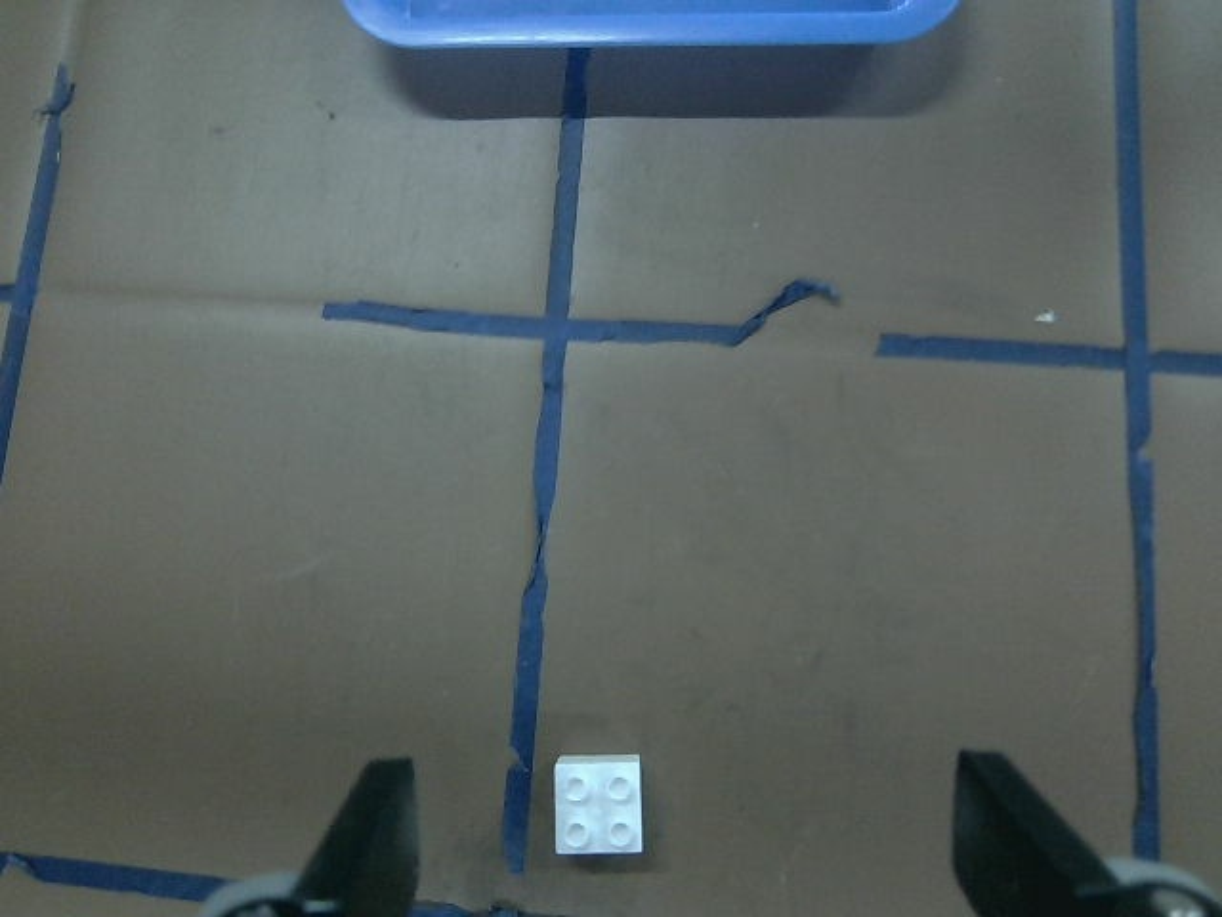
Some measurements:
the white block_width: 0.031m
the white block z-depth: 0.327m
